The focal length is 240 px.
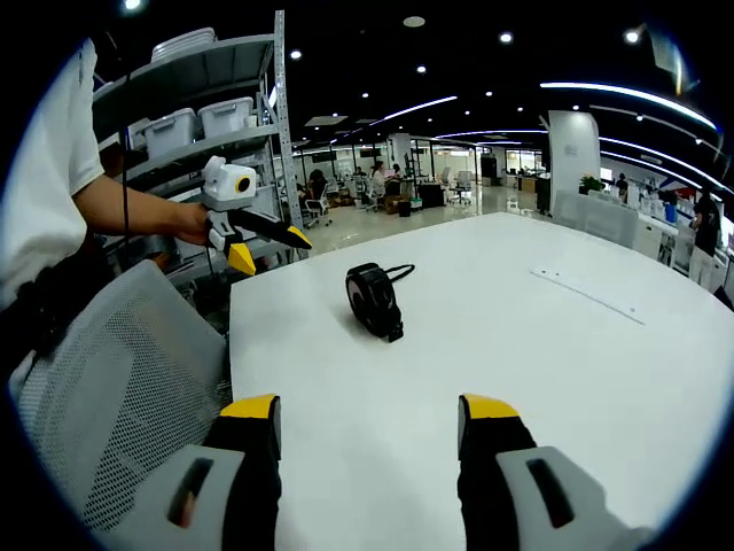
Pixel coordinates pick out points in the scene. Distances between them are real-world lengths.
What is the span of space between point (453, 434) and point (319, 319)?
0.263 metres

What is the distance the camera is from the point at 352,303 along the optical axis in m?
0.359

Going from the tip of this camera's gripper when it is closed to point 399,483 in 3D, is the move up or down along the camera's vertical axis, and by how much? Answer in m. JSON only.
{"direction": "down", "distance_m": 0.097}

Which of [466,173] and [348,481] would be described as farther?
[466,173]

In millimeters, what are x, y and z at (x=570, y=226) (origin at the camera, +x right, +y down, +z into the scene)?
(867, -249, 768)

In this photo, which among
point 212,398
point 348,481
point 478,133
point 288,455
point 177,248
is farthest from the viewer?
point 478,133

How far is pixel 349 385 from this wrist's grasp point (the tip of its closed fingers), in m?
0.139

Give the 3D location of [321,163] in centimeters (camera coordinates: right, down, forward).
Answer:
(-119.9, -295.0, 534.9)

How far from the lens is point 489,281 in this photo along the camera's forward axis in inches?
16.68

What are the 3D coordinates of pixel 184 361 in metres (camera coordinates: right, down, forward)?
(-0.225, 0.093, 0.219)

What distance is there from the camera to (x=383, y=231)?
11.812 feet

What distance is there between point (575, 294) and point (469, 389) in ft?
1.041

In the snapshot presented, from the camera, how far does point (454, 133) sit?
16.530 ft

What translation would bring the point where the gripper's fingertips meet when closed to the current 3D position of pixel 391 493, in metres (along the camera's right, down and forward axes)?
(0.012, 0.101, 0.012)

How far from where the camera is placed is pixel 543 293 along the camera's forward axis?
1.184 ft

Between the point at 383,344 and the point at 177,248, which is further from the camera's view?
the point at 177,248

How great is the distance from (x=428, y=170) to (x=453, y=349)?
6016 millimetres

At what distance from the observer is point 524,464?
0.045 metres

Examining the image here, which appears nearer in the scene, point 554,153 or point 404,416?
point 404,416

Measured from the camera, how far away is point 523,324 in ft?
0.980

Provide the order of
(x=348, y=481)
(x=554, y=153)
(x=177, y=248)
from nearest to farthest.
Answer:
1. (x=348, y=481)
2. (x=177, y=248)
3. (x=554, y=153)

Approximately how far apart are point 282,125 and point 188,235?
2.677 feet

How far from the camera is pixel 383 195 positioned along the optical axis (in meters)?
5.103

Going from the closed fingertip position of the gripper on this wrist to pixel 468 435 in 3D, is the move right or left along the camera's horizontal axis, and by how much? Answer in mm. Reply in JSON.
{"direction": "right", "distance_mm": 32}

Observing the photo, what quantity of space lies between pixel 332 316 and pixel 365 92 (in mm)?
4857

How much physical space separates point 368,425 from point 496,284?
1.130ft

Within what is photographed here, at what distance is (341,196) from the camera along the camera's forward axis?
561.4cm
